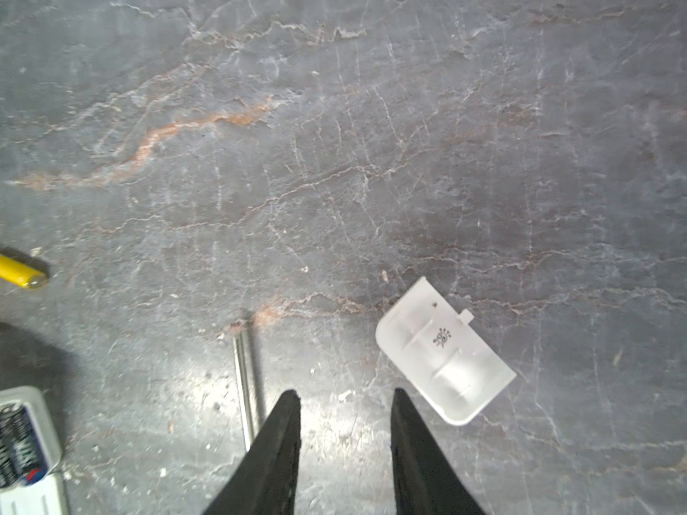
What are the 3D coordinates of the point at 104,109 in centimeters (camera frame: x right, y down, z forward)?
(-14.0, -8.1, 16.7)

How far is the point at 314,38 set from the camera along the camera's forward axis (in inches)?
5.72

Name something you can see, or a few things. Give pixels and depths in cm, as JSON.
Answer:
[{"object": "white battery cover", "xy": [444, 352], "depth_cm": 13.5}]

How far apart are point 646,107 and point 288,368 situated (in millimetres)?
200

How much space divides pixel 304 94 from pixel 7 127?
192mm

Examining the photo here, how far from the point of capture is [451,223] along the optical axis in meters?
0.137

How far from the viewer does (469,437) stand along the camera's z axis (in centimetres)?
13.9

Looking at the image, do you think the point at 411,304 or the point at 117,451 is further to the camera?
the point at 117,451

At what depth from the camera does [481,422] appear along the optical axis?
13.8 cm

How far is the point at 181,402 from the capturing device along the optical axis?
163mm

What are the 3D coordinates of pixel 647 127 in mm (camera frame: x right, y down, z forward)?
(133, -53, 123)

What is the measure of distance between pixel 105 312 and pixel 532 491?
0.779 feet

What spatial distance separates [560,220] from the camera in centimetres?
13.0

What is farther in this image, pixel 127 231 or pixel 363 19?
pixel 127 231

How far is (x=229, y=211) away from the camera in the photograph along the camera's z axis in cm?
15.6

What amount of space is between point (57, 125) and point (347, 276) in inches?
7.66

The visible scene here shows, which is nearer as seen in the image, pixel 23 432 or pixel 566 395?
pixel 566 395

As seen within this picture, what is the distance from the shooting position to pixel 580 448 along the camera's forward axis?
0.131m
